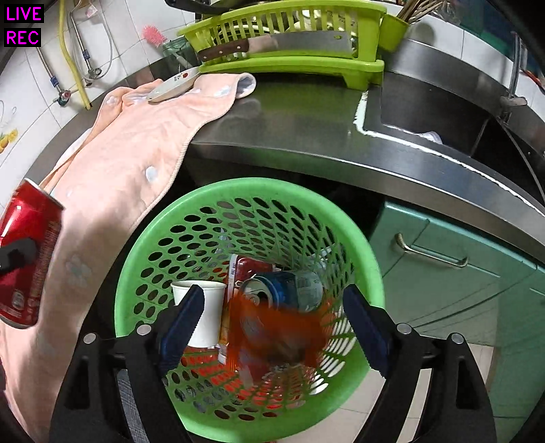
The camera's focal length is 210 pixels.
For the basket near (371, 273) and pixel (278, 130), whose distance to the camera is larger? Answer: Pixel (278, 130)
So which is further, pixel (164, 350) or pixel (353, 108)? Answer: Pixel (353, 108)
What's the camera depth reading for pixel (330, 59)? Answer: Roughly 24.8 centimetres
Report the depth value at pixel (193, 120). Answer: Roughly 27.6 centimetres
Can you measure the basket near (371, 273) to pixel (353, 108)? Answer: Roughly 24.2 centimetres
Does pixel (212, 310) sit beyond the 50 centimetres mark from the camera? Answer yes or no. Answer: No
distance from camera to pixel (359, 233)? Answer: Roughly 17.8 centimetres
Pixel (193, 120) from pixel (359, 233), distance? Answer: Roughly 28.4 centimetres
